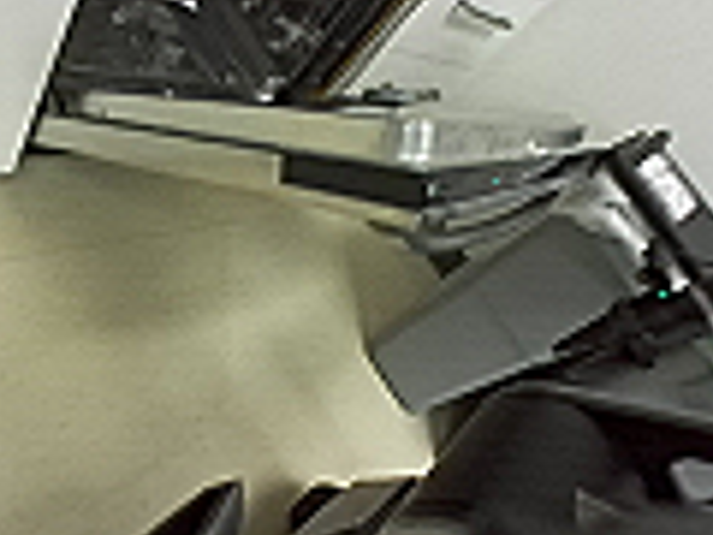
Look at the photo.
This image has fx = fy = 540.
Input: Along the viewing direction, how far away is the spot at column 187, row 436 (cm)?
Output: 86.9 cm.
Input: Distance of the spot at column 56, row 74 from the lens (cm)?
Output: 75.5 cm.
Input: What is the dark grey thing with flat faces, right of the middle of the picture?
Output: A boxy grey object
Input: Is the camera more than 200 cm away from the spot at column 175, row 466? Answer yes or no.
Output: No.
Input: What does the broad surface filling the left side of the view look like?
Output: Plain, pale beige
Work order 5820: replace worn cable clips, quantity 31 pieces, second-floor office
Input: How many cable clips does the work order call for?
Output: 31 pieces
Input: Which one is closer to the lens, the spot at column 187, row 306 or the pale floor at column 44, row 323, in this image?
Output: The pale floor at column 44, row 323.
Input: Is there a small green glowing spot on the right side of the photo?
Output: Yes
